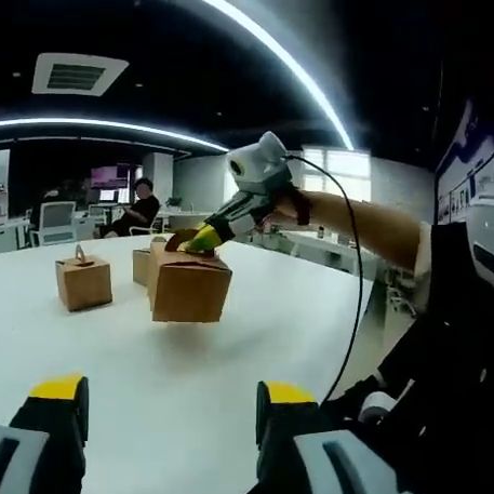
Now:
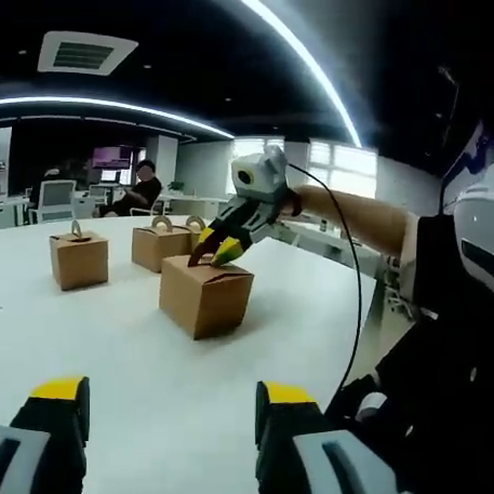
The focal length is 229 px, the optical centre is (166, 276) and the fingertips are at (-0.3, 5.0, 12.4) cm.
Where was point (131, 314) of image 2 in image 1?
[135, 331]
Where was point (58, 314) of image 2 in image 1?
[67, 333]
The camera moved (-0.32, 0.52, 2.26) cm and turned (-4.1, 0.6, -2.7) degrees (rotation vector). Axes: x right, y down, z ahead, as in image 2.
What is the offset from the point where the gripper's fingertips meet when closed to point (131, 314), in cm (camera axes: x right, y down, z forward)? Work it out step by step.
Same point in image 1: (135, 331)
Lens distortion: small
Corrected for the turn = (135, 331) rotated by (4.1, -0.6, 2.7) degrees = (131, 312)
Parallax in y = 312 − 314 = -2 px, too small to triangulate
Depth by eye ≈ 33.8 cm
Right of the camera ≈ -5.4 cm
Down from the camera ≈ 5.6 cm
Offset = (right, down, depth) − fingertips = (-5.4, 5.6, 33.8) − (-0.3, 5.0, 12.4) = (-5.1, 0.6, 21.4) cm
Would the fingertips close on that exact spot? no
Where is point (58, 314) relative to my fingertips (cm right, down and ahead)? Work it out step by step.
Same point in image 1: (67, 333)
Lens distortion: too large to triangulate
Depth by eye ≈ 31.5 cm
Right of the camera ≈ -16.3 cm
Down from the camera ≈ 5.6 cm
Offset = (right, down, depth) − fingertips = (-16.3, 5.6, 31.5) − (-0.3, 5.0, 12.4) = (-16.0, 0.6, 19.1) cm
Would the fingertips close on that exact spot? no
